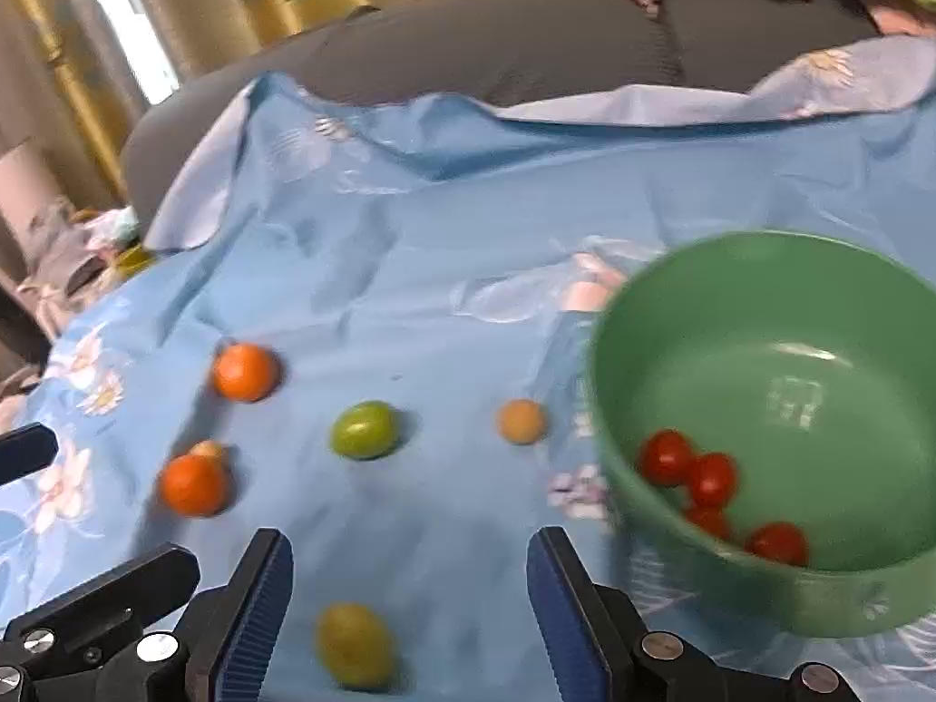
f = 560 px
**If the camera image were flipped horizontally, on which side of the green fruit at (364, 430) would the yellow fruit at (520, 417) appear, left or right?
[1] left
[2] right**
1

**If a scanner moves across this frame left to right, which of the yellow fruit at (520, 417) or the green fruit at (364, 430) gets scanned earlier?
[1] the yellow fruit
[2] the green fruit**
2

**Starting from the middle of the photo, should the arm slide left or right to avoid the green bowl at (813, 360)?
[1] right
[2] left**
2

